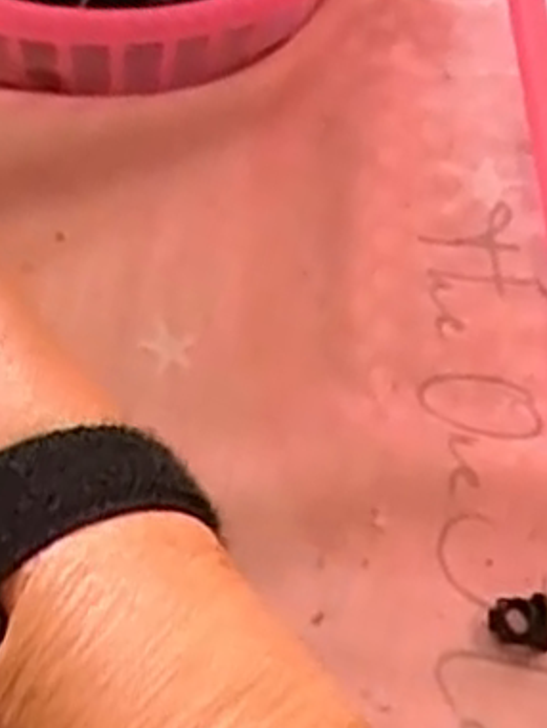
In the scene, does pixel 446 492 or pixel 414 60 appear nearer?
pixel 446 492

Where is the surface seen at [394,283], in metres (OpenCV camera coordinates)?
(0.033, -0.022, 0.361)

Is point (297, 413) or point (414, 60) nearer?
point (297, 413)

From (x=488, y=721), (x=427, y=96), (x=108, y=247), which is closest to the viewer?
(x=488, y=721)

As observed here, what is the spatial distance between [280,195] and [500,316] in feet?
0.233

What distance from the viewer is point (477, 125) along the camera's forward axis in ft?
1.300

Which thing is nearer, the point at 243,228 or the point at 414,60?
the point at 243,228

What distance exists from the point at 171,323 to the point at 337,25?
125mm

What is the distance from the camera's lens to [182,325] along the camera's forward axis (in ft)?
1.135

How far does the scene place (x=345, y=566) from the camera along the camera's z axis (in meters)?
0.309

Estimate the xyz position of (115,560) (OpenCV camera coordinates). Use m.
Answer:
(-0.025, 0.031, 0.210)

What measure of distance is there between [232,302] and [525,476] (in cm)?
8.8

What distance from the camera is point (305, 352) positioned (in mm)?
342

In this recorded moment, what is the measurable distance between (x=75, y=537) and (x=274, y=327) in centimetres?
14.5

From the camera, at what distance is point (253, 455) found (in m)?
0.319

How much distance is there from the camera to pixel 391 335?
0.349 metres

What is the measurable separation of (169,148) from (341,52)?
69mm

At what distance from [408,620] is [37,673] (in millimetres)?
126

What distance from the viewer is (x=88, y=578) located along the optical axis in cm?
20.6

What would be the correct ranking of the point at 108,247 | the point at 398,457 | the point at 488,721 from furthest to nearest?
the point at 108,247 > the point at 398,457 > the point at 488,721

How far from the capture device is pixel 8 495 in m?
0.214

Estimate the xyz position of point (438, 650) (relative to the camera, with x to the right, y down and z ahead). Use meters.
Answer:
(0.036, 0.063, 0.300)

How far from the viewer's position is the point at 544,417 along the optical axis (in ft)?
1.107
